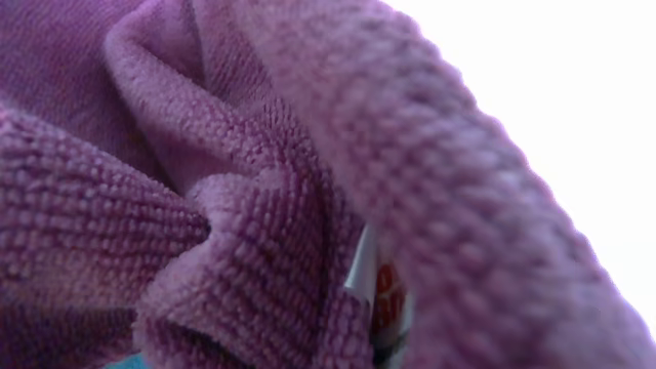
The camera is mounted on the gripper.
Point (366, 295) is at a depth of 62 mm.
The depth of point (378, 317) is 63 mm.
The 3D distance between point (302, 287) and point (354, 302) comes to 11 mm.
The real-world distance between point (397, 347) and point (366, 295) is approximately 10 mm.
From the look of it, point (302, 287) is 69 mm from the camera.
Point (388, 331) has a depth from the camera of 61 mm.
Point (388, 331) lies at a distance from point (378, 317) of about 3 mm.
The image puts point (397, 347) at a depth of 59 mm.
